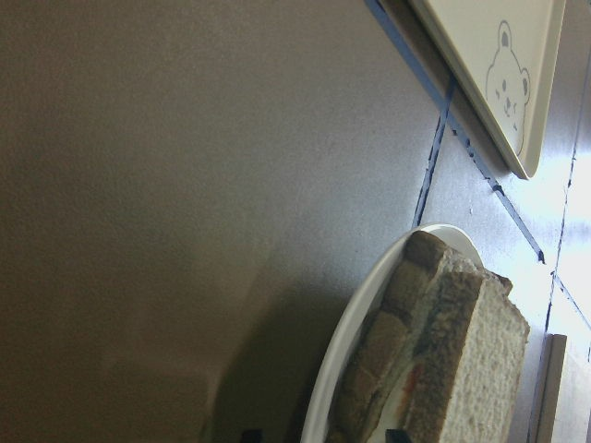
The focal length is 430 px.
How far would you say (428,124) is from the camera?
27.3cm

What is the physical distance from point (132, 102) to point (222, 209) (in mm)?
48

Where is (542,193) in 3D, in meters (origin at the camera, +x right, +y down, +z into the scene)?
(0.280, -0.035, 0.486)

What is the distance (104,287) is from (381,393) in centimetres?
12.3

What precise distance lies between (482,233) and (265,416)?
253 mm

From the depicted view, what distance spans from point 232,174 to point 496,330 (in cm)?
14.6

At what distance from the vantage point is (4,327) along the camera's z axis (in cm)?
11.2

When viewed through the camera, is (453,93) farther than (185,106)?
Yes

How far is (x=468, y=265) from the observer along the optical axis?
0.205 meters

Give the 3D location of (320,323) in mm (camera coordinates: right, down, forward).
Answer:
(12, 48, 207)

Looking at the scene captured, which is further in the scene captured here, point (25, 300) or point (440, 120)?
point (440, 120)

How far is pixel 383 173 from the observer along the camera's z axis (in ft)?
0.785

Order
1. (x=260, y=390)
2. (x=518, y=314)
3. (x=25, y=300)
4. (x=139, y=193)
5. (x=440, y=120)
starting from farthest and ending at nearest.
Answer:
(x=440, y=120)
(x=518, y=314)
(x=260, y=390)
(x=139, y=193)
(x=25, y=300)

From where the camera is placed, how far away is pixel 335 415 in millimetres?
191

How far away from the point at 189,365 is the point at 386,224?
0.451 ft

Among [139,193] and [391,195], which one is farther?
[391,195]

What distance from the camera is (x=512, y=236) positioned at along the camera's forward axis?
416 mm

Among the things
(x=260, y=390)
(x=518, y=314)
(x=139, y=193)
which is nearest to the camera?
(x=139, y=193)

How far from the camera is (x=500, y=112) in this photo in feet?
1.191

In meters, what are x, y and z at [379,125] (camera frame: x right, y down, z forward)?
(0.046, -0.054, 0.234)

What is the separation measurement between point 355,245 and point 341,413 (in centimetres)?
8.1

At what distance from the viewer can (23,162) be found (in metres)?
0.113

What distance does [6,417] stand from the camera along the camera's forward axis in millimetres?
114
